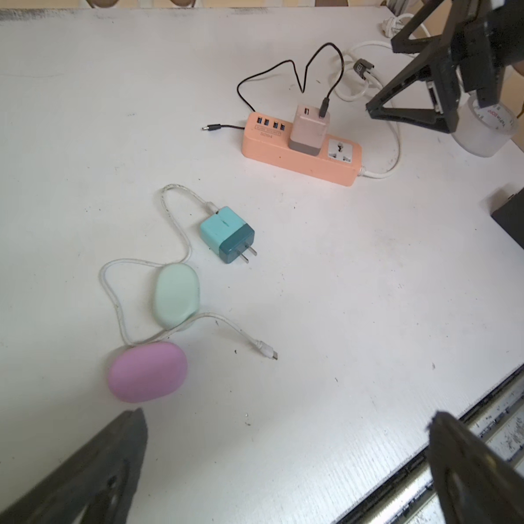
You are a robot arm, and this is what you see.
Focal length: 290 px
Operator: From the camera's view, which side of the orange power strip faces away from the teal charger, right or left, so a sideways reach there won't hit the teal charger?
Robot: right
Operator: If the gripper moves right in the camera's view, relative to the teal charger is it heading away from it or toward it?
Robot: away from it
